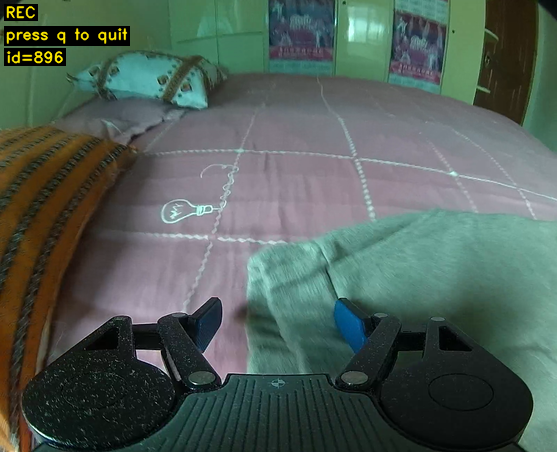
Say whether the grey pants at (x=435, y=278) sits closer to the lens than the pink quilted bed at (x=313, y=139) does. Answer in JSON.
{"value": true}

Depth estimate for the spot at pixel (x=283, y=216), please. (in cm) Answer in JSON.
{"value_cm": 21.8}

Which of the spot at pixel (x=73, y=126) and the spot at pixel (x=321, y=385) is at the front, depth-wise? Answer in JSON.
{"value": "spot at pixel (x=321, y=385)"}

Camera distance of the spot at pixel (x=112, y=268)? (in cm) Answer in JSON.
{"value_cm": 17.6}

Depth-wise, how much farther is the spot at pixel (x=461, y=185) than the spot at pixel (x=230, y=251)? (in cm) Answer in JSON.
{"value_cm": 6.3}

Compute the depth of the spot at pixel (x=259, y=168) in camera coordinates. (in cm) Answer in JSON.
{"value_cm": 26.8}

